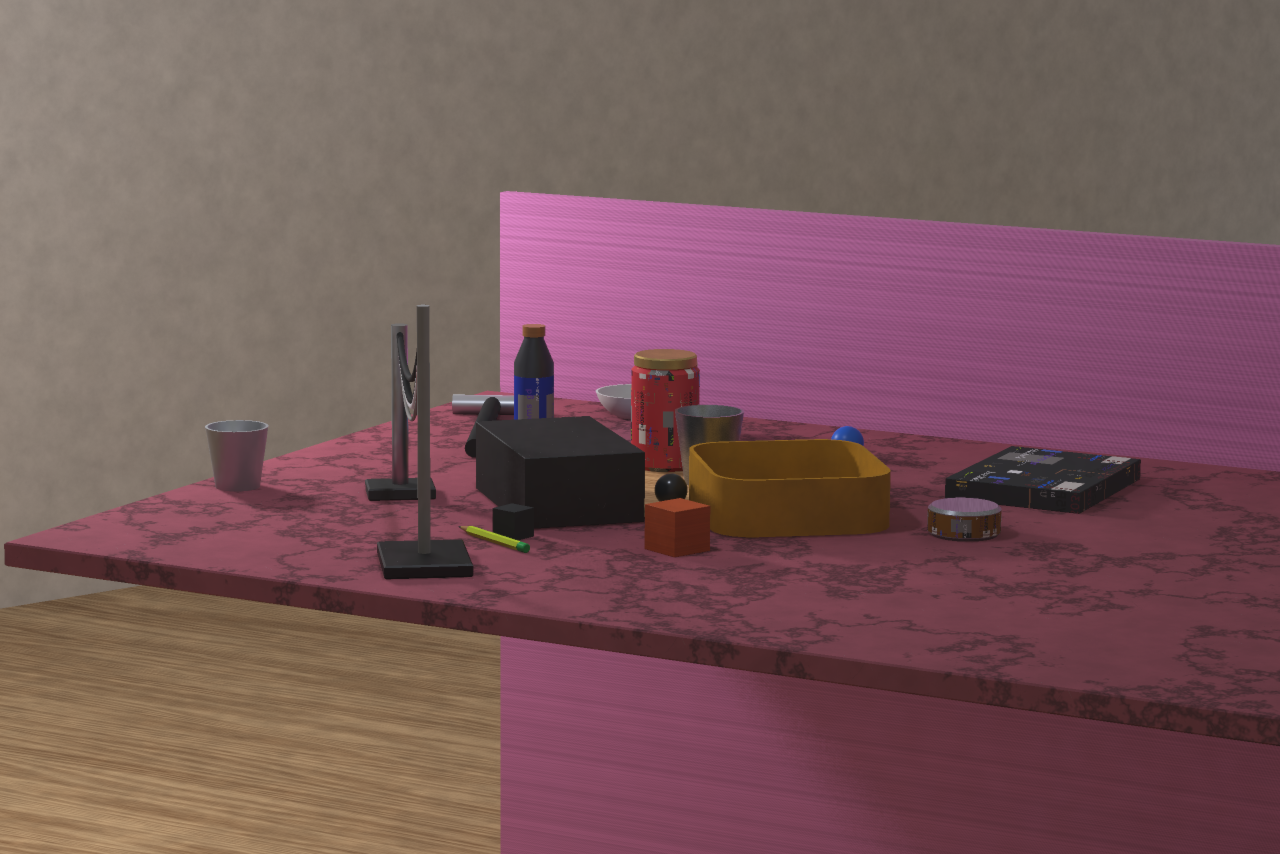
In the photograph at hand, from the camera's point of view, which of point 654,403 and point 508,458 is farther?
point 654,403

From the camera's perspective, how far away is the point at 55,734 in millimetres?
5655

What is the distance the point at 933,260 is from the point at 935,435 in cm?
24.0

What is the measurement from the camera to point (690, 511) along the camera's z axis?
140.73 inches

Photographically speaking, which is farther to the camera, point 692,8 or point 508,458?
point 692,8

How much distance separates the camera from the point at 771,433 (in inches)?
168.56

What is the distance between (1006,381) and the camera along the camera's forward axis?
427.3 centimetres

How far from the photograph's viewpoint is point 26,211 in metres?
6.431

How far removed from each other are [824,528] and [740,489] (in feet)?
0.360

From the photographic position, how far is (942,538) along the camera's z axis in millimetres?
3668

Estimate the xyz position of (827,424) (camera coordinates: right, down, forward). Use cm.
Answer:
(26.0, -0.3, 440.6)

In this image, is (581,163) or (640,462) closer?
(640,462)

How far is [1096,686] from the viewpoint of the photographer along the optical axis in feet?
10.035

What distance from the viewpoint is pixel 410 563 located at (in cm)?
346.9

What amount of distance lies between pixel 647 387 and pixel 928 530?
18.88 inches

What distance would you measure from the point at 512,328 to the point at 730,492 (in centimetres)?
101.8

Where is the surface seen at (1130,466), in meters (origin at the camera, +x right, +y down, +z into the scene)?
(0.611, 0.049, 3.964)
